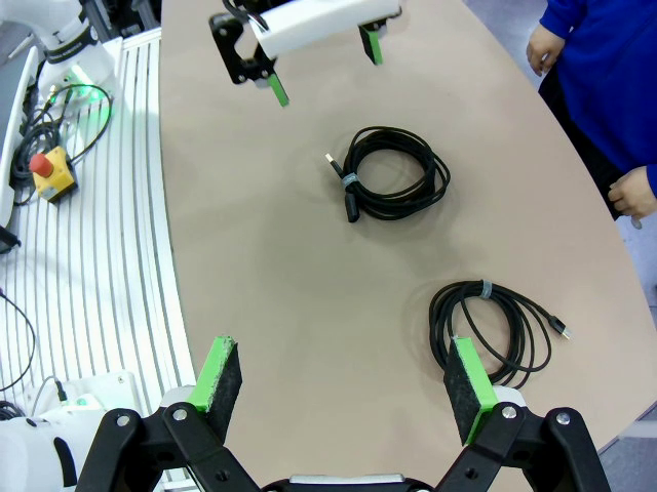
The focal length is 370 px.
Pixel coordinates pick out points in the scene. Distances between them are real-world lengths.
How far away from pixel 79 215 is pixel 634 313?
932 millimetres

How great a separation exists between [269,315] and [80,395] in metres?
0.366

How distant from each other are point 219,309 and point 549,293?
1.287ft

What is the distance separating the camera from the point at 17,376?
18.82 inches

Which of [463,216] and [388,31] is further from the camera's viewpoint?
[388,31]

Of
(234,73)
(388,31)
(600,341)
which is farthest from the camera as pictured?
(388,31)

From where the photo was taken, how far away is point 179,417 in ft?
0.293

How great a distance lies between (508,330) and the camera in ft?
1.264

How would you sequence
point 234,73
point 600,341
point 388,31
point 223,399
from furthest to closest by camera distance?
point 388,31 > point 600,341 > point 234,73 > point 223,399

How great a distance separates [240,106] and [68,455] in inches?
19.74

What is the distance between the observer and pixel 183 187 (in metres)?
0.442

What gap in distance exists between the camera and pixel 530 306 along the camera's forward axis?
0.393 m

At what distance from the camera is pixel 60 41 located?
0.542 meters

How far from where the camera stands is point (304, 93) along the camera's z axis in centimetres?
49.6

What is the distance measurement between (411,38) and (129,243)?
592 millimetres

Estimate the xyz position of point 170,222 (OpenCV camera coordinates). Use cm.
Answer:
(-19.0, -3.8, 42.4)

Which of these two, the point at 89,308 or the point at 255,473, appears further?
the point at 89,308

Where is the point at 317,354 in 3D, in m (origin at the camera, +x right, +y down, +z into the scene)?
(-0.010, 0.104, 0.377)

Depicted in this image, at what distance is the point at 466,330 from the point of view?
386 millimetres

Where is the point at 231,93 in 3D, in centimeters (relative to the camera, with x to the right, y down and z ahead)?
(-14.0, -23.4, 49.6)

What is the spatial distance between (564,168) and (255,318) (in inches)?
18.83

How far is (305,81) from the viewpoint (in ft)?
1.655

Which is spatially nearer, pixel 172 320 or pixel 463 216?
pixel 463 216
